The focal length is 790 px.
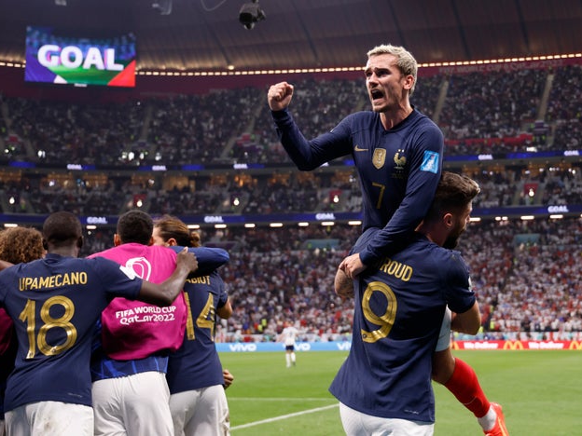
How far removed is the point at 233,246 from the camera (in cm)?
5928

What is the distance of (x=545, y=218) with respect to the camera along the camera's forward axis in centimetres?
5531

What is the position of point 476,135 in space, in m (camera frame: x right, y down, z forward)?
(13.25, -5.91, 56.53)

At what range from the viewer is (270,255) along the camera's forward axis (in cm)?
5714

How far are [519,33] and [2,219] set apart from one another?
3892 centimetres

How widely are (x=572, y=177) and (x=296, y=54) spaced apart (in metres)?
23.2

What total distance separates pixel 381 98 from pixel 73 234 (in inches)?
91.1

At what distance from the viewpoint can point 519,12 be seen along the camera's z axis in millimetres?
55700

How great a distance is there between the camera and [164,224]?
6.82 meters

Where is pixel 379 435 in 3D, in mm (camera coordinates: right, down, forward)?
(475, 1175, 4266)

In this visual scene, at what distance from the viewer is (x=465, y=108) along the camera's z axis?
58410 mm

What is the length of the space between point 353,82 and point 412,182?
5892cm

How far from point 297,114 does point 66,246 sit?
56.0 metres

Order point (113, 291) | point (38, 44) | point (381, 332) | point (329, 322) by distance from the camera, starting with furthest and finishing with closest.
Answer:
point (38, 44)
point (329, 322)
point (113, 291)
point (381, 332)

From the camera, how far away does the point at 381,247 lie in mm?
4422

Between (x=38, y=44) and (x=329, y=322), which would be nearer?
(x=329, y=322)

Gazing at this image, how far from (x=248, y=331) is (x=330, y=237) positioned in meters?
12.6

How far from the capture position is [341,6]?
57.5 m

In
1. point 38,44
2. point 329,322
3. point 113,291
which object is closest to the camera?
point 113,291

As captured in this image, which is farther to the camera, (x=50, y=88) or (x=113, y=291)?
(x=50, y=88)

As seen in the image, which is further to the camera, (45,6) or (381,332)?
(45,6)

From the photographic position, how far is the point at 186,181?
208 feet

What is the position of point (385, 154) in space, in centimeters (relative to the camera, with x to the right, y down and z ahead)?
(60, -41, 502)
